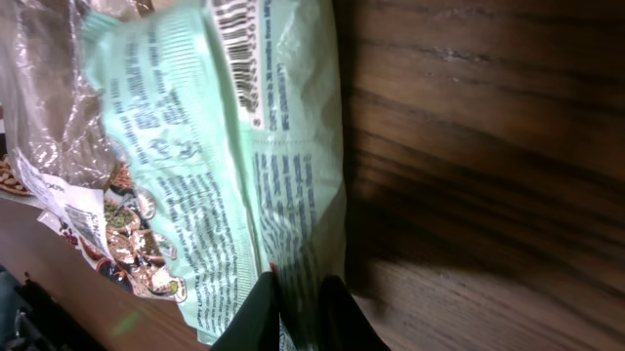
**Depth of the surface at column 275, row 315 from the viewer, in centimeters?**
About 6.8 cm from the camera.

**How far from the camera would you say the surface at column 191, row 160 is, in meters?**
Roughly 0.092 m.

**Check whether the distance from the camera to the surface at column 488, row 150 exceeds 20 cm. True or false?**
false

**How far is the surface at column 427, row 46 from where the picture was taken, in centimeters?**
The camera is 7.0 cm from the surface at column 427, row 46.

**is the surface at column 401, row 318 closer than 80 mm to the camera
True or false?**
false

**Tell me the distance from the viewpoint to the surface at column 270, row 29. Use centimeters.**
That's 6.6 cm.

